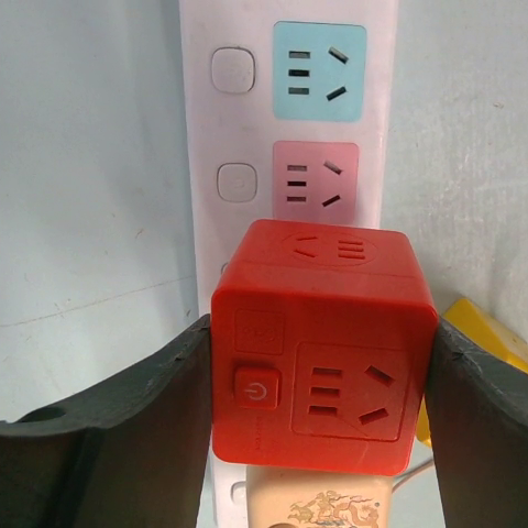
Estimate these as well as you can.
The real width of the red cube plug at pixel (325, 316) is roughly 5.7 cm.
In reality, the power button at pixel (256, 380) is 1.1 cm wide.
